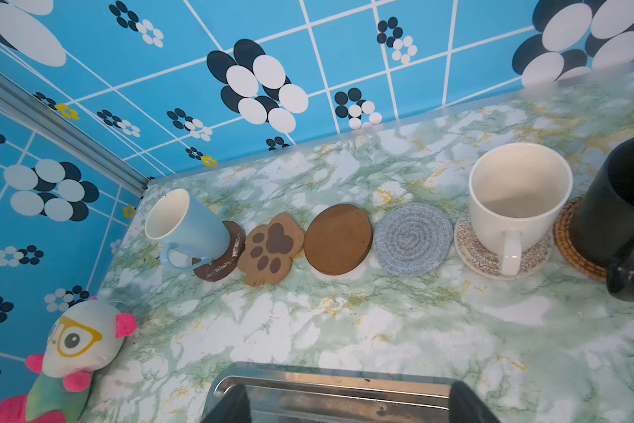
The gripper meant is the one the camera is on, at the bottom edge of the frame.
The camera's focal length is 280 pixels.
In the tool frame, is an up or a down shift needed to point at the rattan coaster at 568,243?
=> down
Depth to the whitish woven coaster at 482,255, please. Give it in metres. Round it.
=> 0.34 m
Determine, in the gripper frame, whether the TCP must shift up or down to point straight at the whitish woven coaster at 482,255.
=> down
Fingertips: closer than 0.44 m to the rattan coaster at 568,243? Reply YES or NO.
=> YES
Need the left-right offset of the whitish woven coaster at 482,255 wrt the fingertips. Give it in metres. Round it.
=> right 0.17 m
